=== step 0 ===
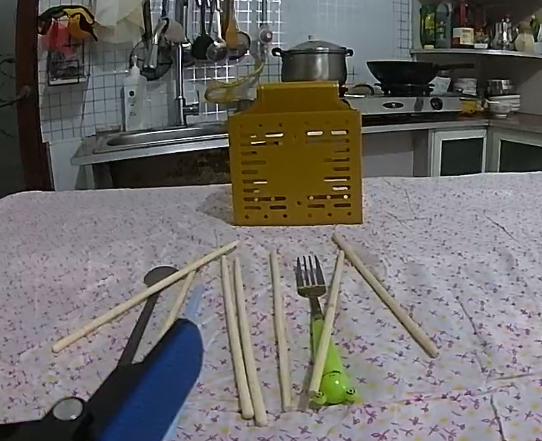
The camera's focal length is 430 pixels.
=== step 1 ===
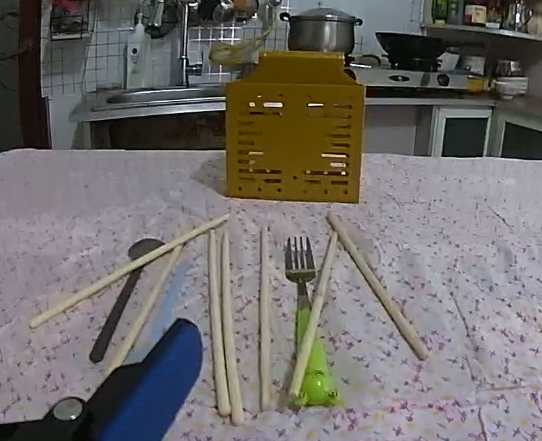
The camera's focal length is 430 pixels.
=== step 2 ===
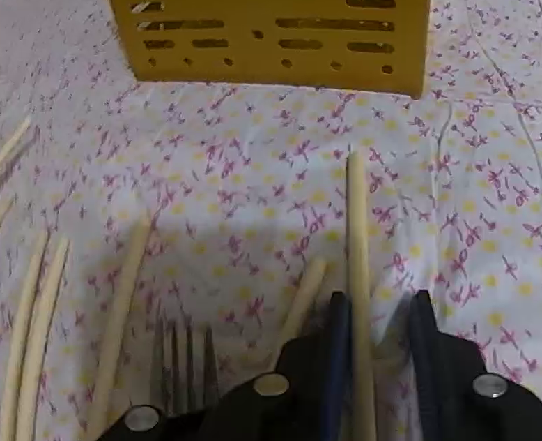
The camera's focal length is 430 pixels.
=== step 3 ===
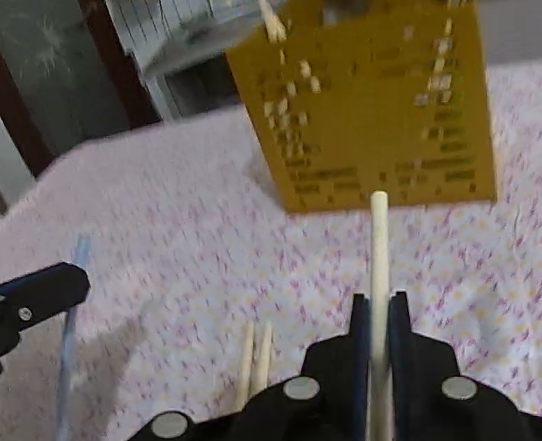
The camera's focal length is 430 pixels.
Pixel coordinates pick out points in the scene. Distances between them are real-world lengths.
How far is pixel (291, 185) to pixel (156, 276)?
I get 124 mm.

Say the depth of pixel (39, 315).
I'd estimate 164 mm.

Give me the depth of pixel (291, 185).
That's 299 mm.

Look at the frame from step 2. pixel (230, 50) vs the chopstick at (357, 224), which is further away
Pixel (230, 50) is further away.

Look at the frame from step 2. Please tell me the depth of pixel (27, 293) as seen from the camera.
Close to 148 mm.

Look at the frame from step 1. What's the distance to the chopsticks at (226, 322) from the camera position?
Looks like 270 mm.

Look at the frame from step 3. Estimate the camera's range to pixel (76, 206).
I'd say 489 mm.

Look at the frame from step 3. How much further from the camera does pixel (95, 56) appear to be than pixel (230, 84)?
About 382 mm.

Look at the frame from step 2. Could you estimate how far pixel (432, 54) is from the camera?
About 187 mm from the camera.

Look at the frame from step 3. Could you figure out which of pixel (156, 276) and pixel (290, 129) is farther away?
Looks like pixel (156, 276).

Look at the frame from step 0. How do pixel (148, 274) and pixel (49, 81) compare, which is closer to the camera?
Pixel (148, 274), I think.

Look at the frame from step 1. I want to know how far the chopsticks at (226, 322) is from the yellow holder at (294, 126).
I'd say 251 mm.

